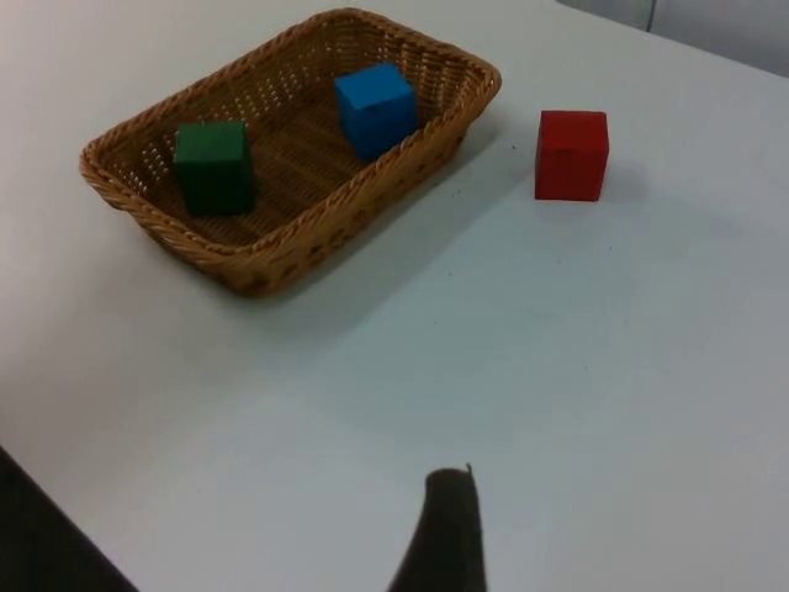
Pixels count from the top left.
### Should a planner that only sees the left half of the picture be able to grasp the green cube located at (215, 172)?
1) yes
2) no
1)

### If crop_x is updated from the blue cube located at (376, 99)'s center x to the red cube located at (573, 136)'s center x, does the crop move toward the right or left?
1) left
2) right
2)

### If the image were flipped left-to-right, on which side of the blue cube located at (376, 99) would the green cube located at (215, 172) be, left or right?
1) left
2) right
2)

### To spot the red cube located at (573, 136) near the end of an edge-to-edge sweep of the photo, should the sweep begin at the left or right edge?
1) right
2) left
2)

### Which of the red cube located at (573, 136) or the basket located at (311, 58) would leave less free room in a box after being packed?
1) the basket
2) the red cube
1)

